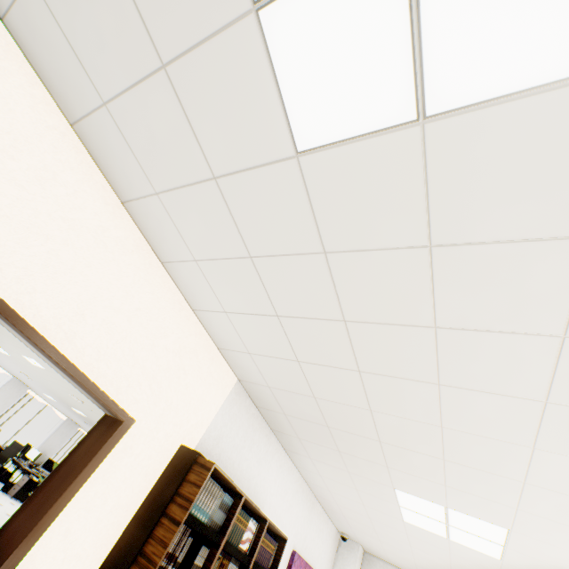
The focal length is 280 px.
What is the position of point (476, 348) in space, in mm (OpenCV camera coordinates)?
(1004, 338, 1491)

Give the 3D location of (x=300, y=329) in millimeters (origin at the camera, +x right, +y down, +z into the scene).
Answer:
(117, 319, 2021)

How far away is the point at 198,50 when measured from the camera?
3.78 feet

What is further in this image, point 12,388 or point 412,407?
point 12,388

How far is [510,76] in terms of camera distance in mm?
834

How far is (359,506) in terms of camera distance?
3.99 metres

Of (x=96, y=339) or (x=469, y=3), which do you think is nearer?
(x=469, y=3)

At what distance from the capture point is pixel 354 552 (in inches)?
212

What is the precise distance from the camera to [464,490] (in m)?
2.47

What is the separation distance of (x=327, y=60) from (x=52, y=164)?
1.64 meters

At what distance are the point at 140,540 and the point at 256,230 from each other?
86.8 inches

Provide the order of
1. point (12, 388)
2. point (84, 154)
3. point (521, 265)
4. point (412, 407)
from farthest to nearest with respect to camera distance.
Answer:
point (12, 388), point (412, 407), point (84, 154), point (521, 265)

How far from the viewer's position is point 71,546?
174 centimetres

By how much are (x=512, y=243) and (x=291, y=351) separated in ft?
5.18

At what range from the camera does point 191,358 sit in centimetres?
251

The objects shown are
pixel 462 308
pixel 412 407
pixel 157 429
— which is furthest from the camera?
pixel 157 429

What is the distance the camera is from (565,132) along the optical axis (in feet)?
2.82

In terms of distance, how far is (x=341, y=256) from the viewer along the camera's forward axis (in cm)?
149

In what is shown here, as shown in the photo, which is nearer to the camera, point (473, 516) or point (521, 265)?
point (521, 265)

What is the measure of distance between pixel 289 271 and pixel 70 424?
22054 millimetres

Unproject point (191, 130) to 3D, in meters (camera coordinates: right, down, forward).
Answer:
(-0.46, -0.76, 1.39)

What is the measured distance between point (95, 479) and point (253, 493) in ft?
6.64

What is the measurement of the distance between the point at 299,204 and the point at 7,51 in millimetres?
1734
